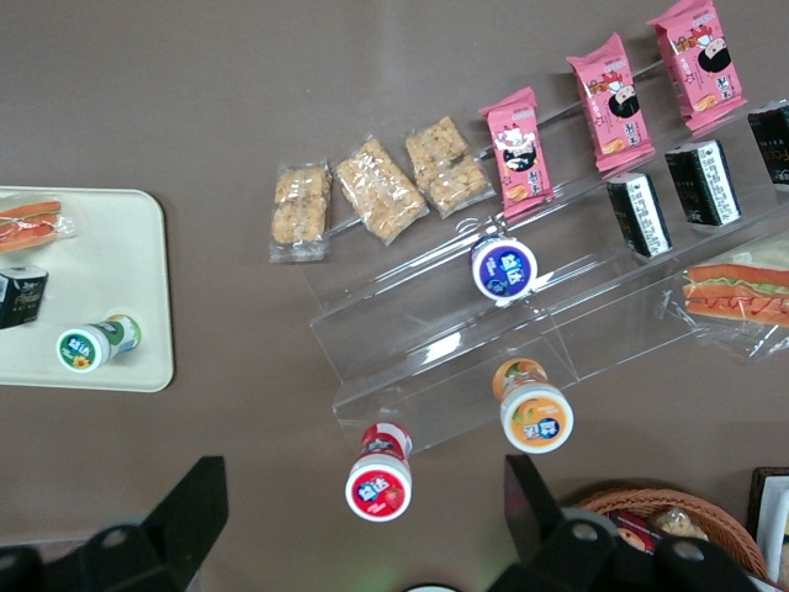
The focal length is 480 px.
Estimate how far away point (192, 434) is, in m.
0.652
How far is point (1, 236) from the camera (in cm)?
54.9
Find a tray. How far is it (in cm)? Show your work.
Location: (107, 270)
Edge pixels: (86, 189), (86, 387)
Span in pixels = 387 - 189 = 198 px
Actual span ~ 26.7 cm
Depth = focal length * actual span / span in pixels = 480 * 26.7 / 198 = 64.7 cm
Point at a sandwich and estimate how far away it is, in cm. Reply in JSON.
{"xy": [741, 284], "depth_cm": 37.2}
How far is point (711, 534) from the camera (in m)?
0.609
